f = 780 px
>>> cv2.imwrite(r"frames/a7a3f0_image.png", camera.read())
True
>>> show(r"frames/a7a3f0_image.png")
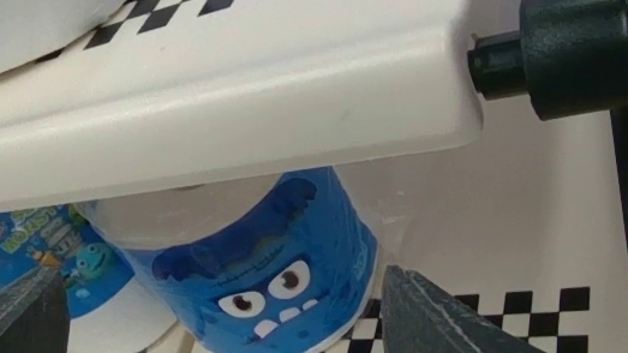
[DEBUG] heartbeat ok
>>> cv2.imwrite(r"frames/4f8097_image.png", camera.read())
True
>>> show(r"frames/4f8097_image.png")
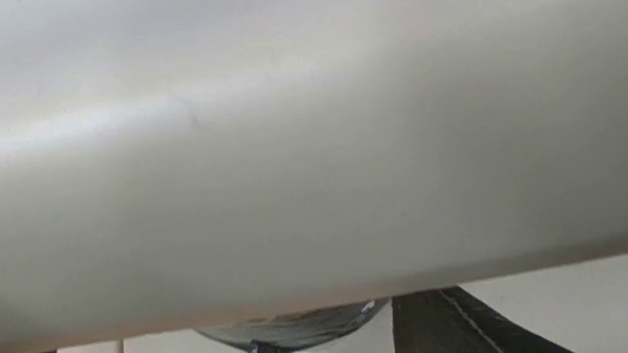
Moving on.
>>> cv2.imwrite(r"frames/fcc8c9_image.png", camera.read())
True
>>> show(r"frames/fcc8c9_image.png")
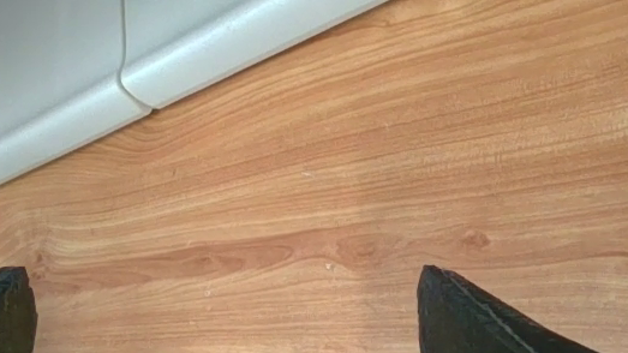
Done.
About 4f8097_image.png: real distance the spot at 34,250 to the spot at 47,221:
0.4 cm
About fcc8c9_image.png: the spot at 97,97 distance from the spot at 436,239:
19.2 cm
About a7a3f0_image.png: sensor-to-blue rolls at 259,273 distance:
33.9 cm
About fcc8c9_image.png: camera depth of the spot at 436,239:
28.5 cm
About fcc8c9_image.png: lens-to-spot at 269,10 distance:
31.8 cm
